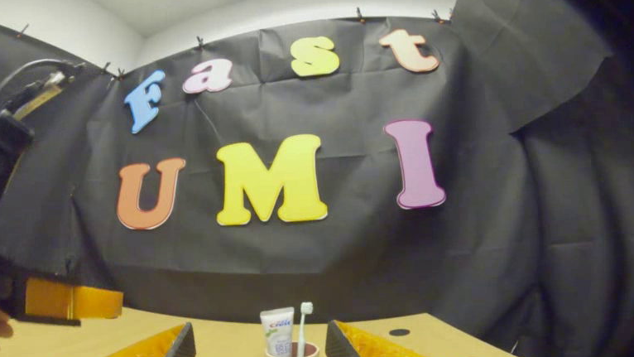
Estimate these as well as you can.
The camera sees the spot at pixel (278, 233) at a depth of 77.3 cm.
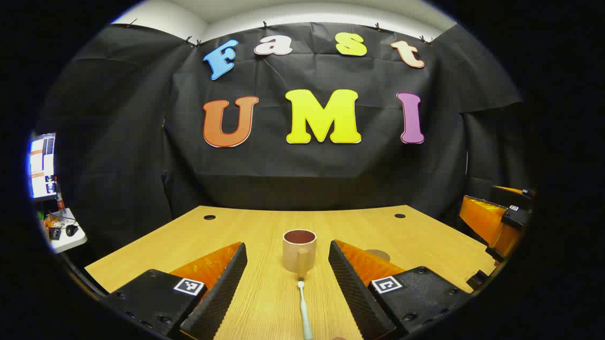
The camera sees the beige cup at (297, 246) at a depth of 27.6 cm.
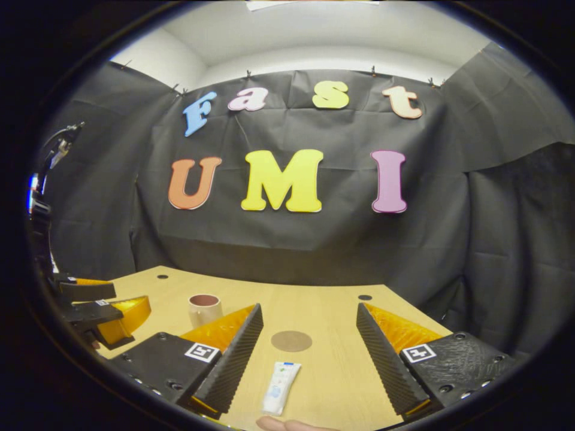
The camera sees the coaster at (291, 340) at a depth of 35.5 cm.
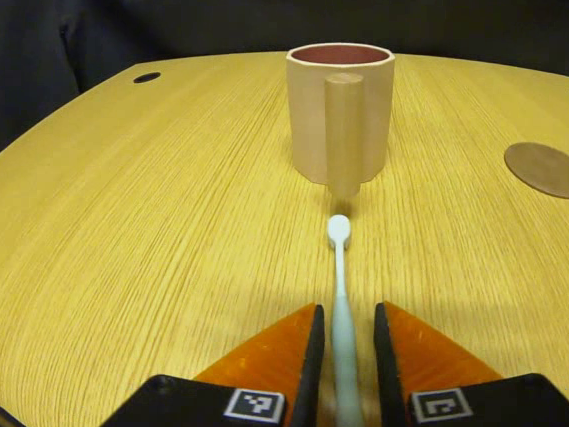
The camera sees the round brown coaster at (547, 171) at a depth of 20.0 cm.
